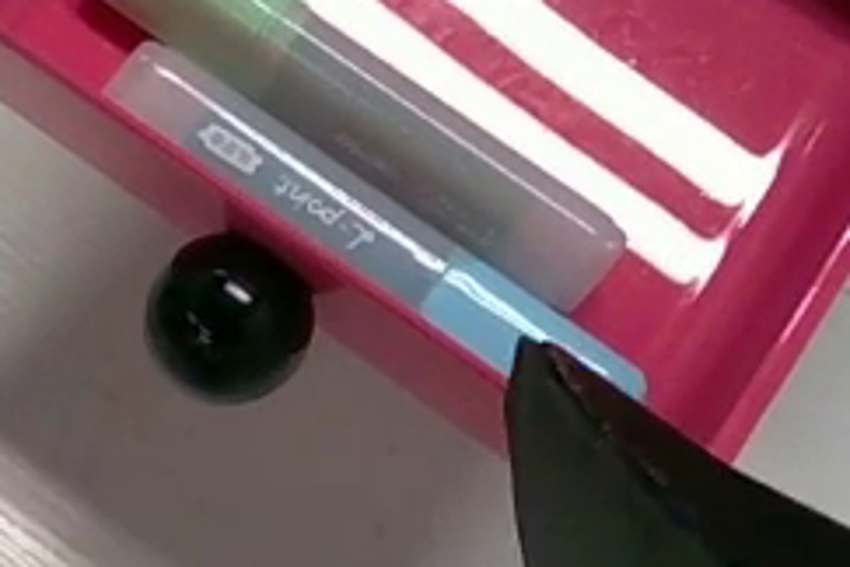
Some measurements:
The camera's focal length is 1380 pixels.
A gripper closing on the black knob at (x=229, y=309) needs an opening of about 28 millimeters.
Relative to the camera, the black knob at (x=229, y=309) sits at a depth of 239 millimeters.
